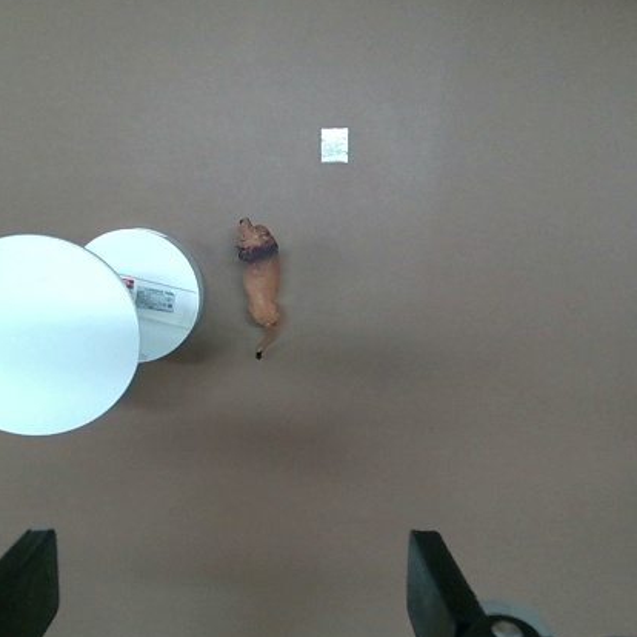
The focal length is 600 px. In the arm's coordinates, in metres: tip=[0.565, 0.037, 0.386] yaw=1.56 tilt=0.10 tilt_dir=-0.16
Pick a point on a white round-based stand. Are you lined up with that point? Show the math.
White round-based stand: at (30, 323)
Going straight down, the gripper lands at: (266, 313)
Error right in the image: about -0.127 m
Error up in the image: about 0.031 m
Image right, in the arm's axes = (cos(yaw), sin(yaw)) = (cos(1.56), sin(1.56)) = (0.011, 1.000)
Image up, in the arm's axes = (-sin(yaw), cos(yaw)) = (-1.000, 0.011)
Move = error right * image right + error up * image up = -0.127 * (0.011, 1.000) + 0.031 * (-1.000, 0.011) = (-0.032, -0.127) m
Target = tip + move = (0.565, 0.037) + (-0.032, -0.127) = (0.533, -0.090) m
Length of the move = sqrt((-0.032)^2 + (-0.127)^2) = 0.131 m
Lined up (within 0.02 m)? 0.131 >= 0.02, so no
